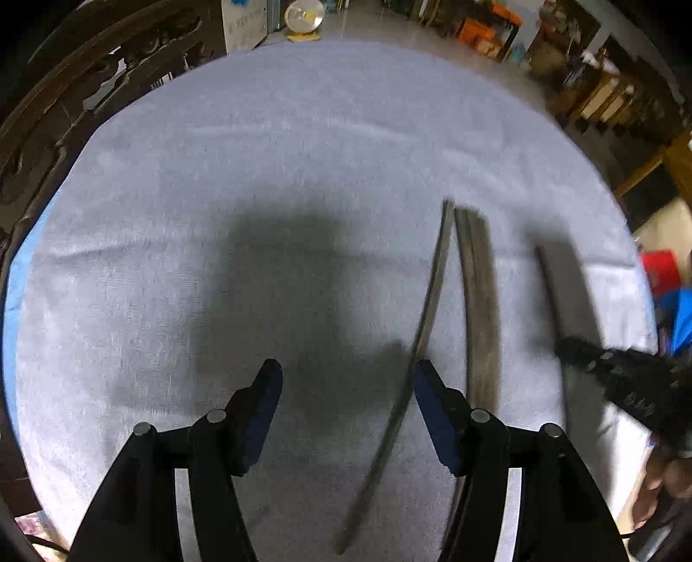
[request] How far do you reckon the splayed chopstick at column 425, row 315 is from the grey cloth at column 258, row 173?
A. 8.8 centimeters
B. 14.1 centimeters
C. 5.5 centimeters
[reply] B.
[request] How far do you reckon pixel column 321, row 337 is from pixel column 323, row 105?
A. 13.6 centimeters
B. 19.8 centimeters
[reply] B.
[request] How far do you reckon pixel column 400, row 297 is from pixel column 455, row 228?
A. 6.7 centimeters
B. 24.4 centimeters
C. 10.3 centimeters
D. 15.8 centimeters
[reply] A.
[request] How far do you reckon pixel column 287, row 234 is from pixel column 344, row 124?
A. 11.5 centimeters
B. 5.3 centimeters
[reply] A.
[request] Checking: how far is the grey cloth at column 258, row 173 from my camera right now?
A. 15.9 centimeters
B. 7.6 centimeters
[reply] A.
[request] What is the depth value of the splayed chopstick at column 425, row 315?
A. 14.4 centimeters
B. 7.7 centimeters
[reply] A.
